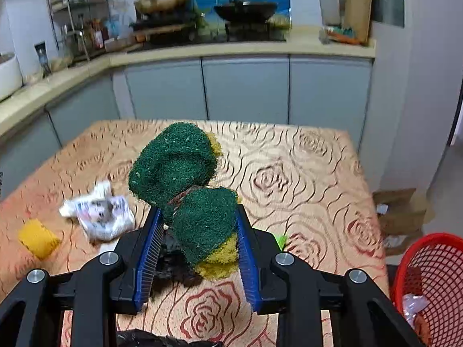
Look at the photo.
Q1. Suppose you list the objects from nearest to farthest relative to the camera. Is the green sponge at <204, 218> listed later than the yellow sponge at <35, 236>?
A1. No

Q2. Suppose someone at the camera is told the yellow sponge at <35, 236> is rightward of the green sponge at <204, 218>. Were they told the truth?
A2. No

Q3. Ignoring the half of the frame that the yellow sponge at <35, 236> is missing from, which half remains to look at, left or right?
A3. Left

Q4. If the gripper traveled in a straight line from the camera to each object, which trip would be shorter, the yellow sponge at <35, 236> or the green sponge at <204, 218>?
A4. The green sponge

